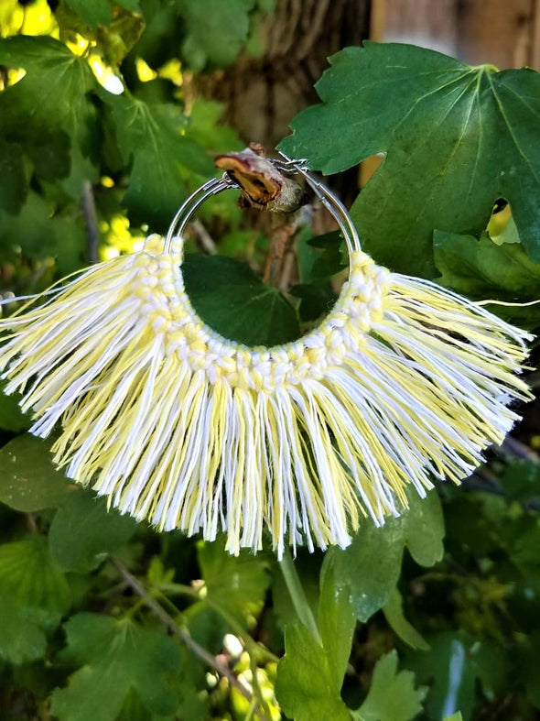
> Please compute the straight-line distance between the silver hoop wire seen at (285, 169) and pixel (398, 398). In cm, please.
Approx. 5.3 centimeters.
> I need the depth offset of the green leaf seen at (155, 158) relative to the silver hoop wire seen at (285, 169), please. In cm, please.
Approx. 3.0 centimeters.
> Depth estimate for the brown twig seen at (91, 222), please. In cm, please.
Approx. 26.8 centimeters.
> Give the 3D distance separating the vine stem seen at (298, 595) and the brown twig seen at (91, 222). In cm, please.
Approx. 12.6 centimeters.
> What's the depth to the vine stem seen at (298, 595)? In cm, please.
Approx. 21.5 centimeters.
> Which of pixel (452, 38) or pixel (360, 436) is the shorter distance from the camera?
Pixel (360, 436).
> Estimate the true distance between the green leaf seen at (155, 158) and pixel (360, 436). In cm, please.
Approx. 8.8 centimeters.
